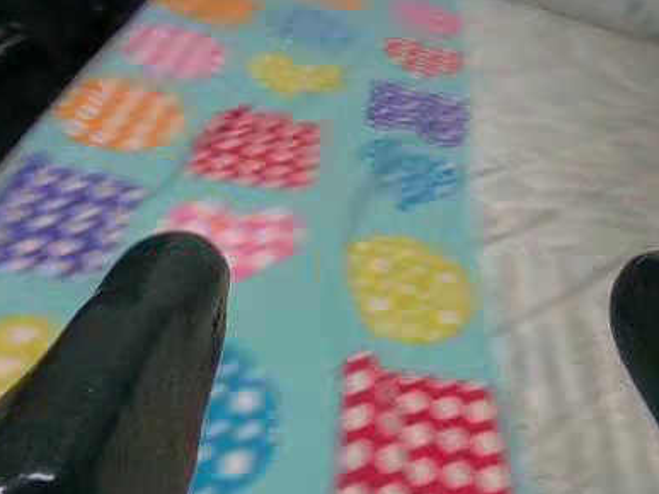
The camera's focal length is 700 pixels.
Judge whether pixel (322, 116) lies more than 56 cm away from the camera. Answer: Yep.
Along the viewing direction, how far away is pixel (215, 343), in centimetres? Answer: 10.1
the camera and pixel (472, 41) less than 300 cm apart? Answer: Yep.
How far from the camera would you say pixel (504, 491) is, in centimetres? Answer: 50.2
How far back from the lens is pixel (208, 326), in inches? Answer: 3.7
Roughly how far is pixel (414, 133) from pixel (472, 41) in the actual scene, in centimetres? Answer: 37.2
